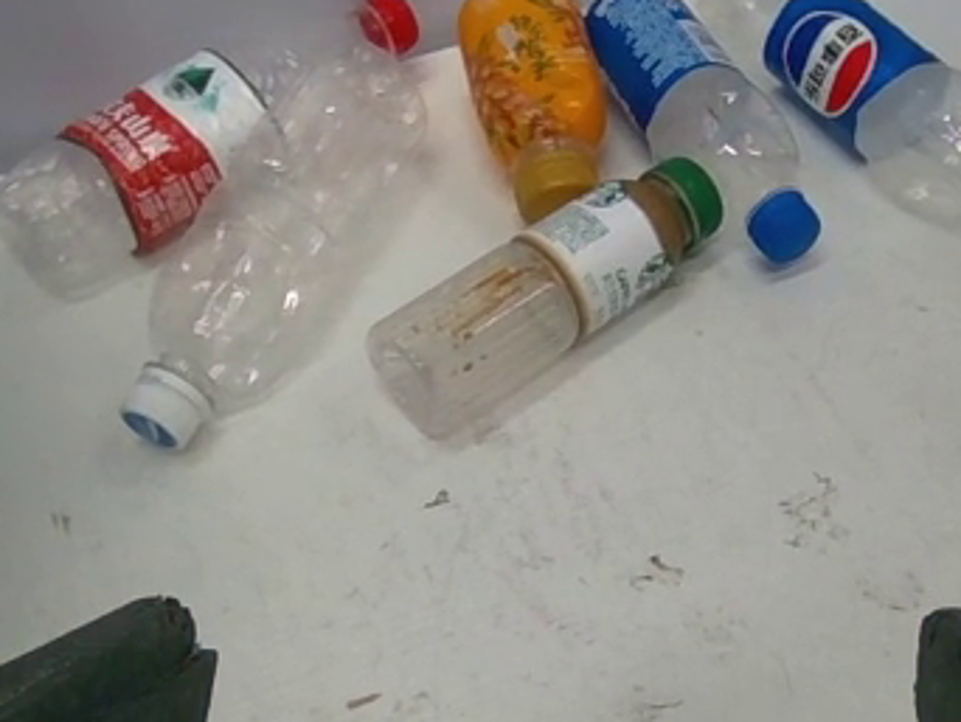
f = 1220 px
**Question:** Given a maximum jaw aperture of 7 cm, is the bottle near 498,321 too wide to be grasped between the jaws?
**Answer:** no

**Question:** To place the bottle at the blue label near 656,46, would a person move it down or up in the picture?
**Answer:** up

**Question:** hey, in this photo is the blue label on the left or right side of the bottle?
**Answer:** right

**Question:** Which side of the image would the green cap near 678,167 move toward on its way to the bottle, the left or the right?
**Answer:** left

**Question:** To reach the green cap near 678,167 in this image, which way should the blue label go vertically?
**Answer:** down

